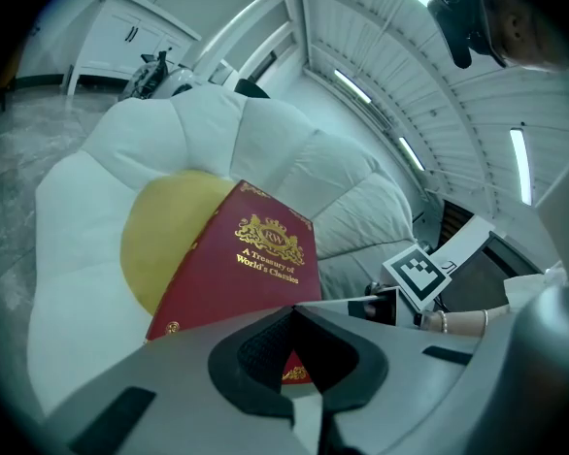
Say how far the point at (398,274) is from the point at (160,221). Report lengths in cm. 29.7cm
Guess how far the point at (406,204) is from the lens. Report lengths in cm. 38.2cm
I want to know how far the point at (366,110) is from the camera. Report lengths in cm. 335.4cm
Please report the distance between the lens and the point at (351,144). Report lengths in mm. 422mm
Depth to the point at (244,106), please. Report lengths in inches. 14.0in
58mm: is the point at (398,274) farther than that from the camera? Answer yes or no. yes
